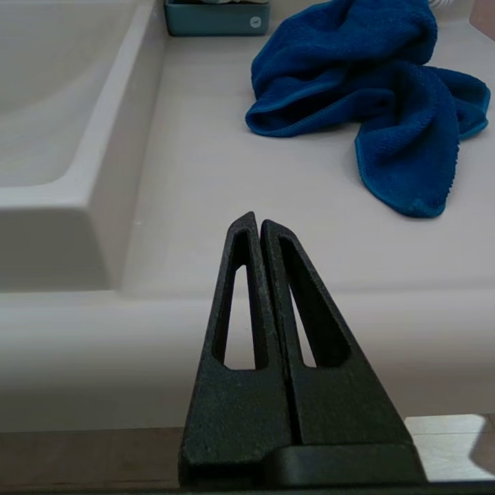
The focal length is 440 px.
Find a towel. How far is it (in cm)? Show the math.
Location: (372, 89)
Opposite edges: (276, 30), (469, 137)
Size in pixels = sqrt((469 - 276)**2 + (137 - 30)**2) = 221 px
True size ~ 17.5 cm
Depth = focal length * true size / size in pixels = 440 * 17.5 / 221 = 34.8 cm
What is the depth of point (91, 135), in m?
0.241
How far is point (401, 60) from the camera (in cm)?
31.8
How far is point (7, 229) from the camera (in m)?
0.199
